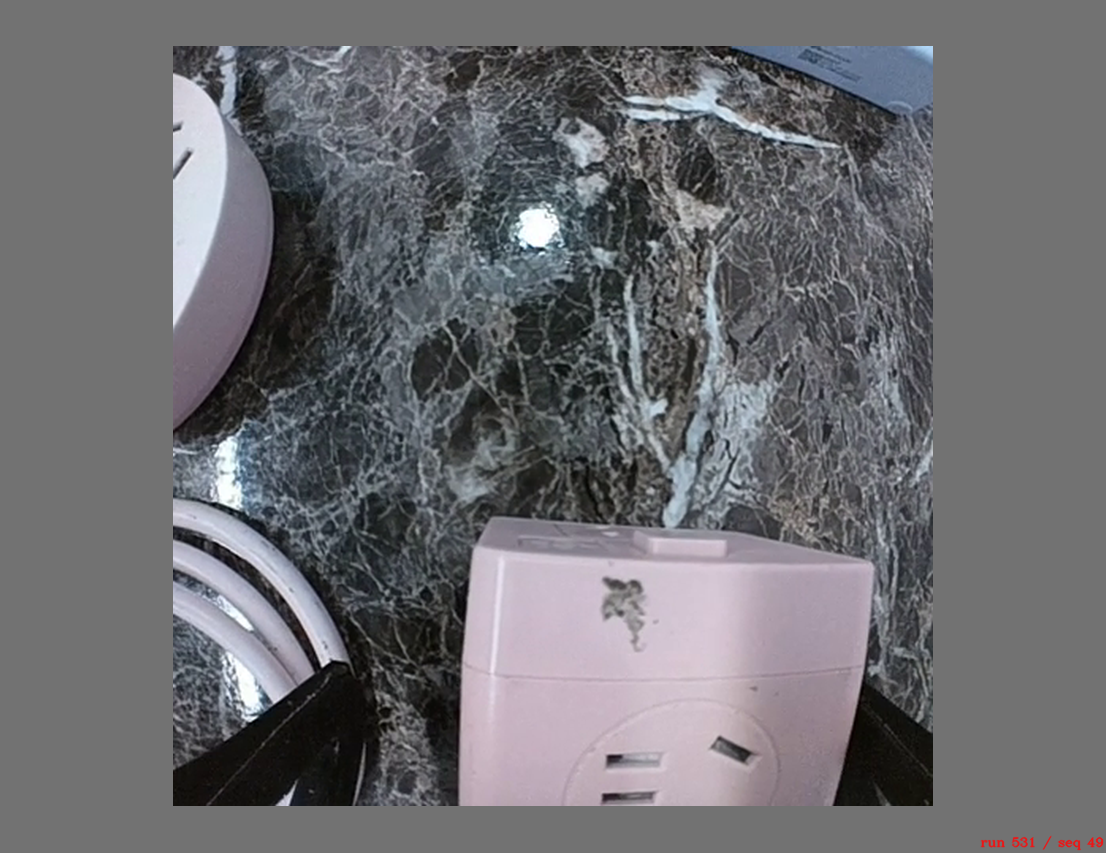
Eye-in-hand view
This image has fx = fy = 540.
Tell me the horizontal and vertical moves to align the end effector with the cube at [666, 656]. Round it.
Approximately 1 centimeter to the right and 3 centimeters up.
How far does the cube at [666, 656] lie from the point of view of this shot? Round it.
6 centimeters from the camera.
